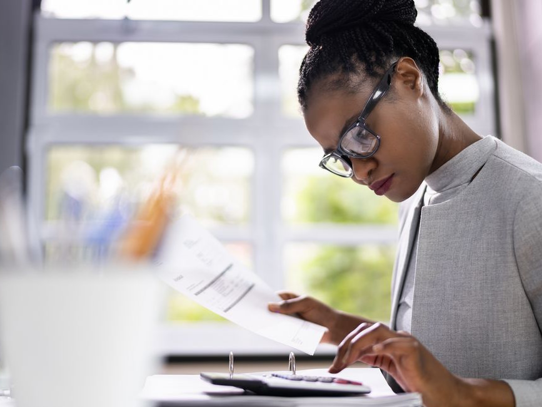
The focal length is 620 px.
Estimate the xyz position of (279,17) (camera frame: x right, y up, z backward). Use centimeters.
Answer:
(4, 88, -292)

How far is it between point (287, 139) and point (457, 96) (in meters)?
0.87

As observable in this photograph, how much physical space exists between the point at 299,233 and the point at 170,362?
79 centimetres

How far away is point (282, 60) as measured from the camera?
2894 millimetres

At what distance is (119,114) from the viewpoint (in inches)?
108

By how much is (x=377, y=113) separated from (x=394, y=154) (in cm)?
8

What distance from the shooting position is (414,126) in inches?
41.4

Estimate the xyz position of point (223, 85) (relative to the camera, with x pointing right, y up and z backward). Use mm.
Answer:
(-220, 544, -2844)

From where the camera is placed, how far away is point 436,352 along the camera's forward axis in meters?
0.94

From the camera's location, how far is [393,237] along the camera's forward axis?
9.07 ft

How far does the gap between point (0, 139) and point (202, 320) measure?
1177mm

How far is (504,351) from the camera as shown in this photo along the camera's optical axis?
2.90 ft

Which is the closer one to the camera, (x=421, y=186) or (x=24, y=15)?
(x=421, y=186)

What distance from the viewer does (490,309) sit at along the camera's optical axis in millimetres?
897

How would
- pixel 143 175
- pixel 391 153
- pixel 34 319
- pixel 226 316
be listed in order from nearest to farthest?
pixel 34 319, pixel 143 175, pixel 226 316, pixel 391 153

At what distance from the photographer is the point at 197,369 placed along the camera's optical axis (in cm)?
251

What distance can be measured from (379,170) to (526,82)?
2.12m

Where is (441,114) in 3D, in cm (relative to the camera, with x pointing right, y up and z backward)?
(30, 16, -112)

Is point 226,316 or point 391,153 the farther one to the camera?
point 391,153

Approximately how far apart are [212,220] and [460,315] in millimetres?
1854

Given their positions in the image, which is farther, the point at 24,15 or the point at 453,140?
the point at 24,15

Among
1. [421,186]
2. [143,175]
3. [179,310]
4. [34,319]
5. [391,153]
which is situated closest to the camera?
[34,319]

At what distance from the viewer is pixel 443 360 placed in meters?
0.93
